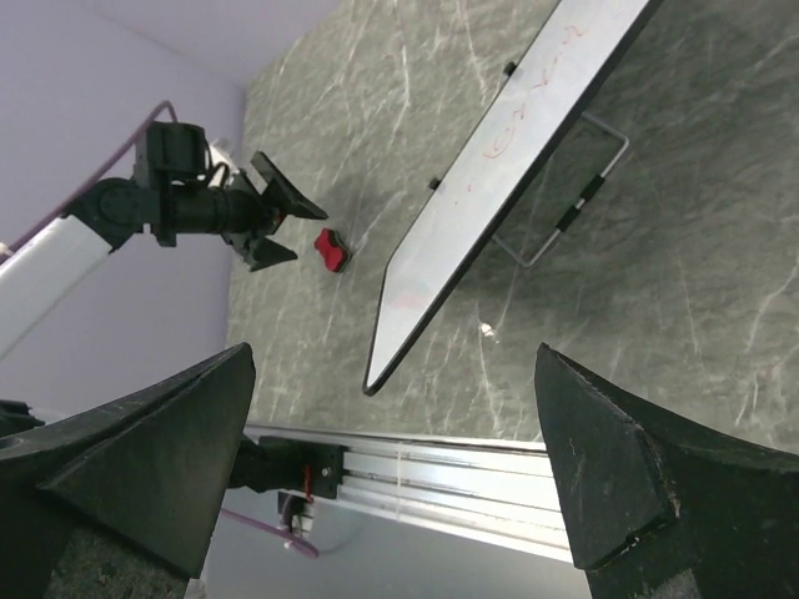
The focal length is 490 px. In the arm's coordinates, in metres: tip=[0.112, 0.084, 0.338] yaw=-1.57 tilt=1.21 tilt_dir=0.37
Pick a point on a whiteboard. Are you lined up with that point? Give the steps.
Whiteboard: at (587, 36)
Spot straight below the gripper: (700, 378)
Gap right in the image ~ -0.006 m
Gap up in the image ~ 0.219 m
Image right, in the arm's axes = (cos(yaw), sin(yaw)) = (cos(-1.57), sin(-1.57)) = (0.001, -1.000)
Image up, in the arm's axes = (-sin(yaw), cos(yaw)) = (1.000, 0.001)
Move = gap right * image right + gap up * image up = -0.006 * (0.001, -1.000) + 0.219 * (1.000, 0.001) = (0.219, 0.006) m
Target = tip + move = (0.112, 0.084) + (0.219, 0.006) = (0.331, 0.090) m
Distance to move = sqrt(0.219**2 + 0.006**2) = 0.219 m
Lined up (within 0.02 m)? 0.219 >= 0.02, so no
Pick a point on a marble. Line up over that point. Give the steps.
Marble: at (667, 290)
Spot straight below the gripper: (700, 378)
Gap right in the image ~ -0.019 m
Gap up in the image ~ 0.074 m
Image right, in the arm's axes = (cos(yaw), sin(yaw)) = (cos(-1.57), sin(-1.57)) = (0.001, -1.000)
Image up, in the arm's axes = (-sin(yaw), cos(yaw)) = (1.000, 0.001)
Move = gap right * image right + gap up * image up = -0.019 * (0.001, -1.000) + 0.074 * (1.000, 0.001) = (0.074, 0.019) m
Target = tip + move = (0.112, 0.084) + (0.074, 0.019) = (0.186, 0.103) m
Distance to move = sqrt(0.074**2 + 0.019**2) = 0.076 m
Lined up already (within 0.02 m)? 0.076 >= 0.02, so no
